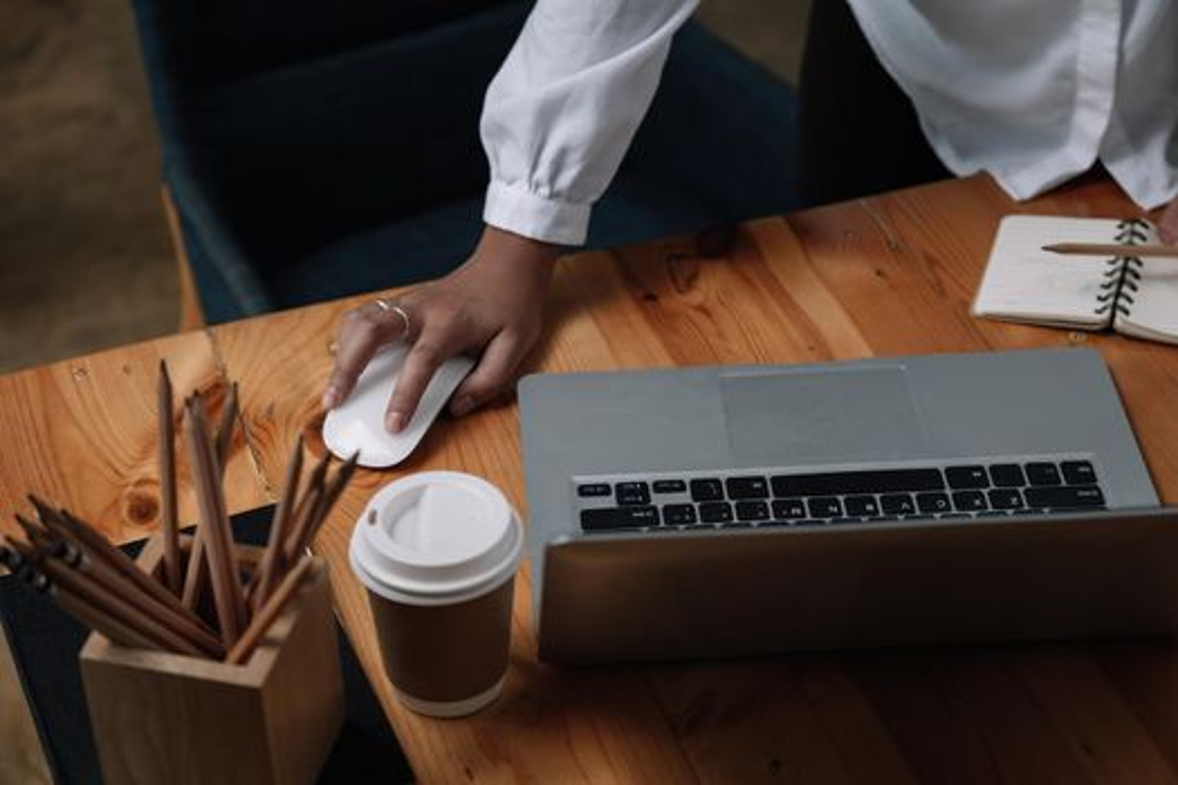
Tell me the distance from the viewpoint to the wooden pencil at pixel [214, 525]. Measure in cm. Reply in plain English.
Somewhere near 109 cm.
Compare the depth of the white plastic lid at pixel [436, 539] and the white notebook page at pixel [1046, 272]. Which is farther? Reply in plain English.
The white notebook page is the farther one.
Kindly provide the distance between the laptop keyboard at pixel [835, 496] and the paper coffee cup at pixel [440, 586]. Measure in cm. Reply in plain English.
~26 cm
depth from camera for the laptop keyboard at pixel [835, 496]
Measure in cm. Reply in plain English.
Estimated at 130 cm.
The spot at pixel [326, 194] vs the paper coffee cup at pixel [440, 586], which is nearer the lens? Reply in plain English.
The paper coffee cup at pixel [440, 586], I think.
Which one is more distant from the lens: the spot at pixel [328, 5] or the spot at pixel [544, 671]? Reply in plain English.
The spot at pixel [328, 5] is more distant.
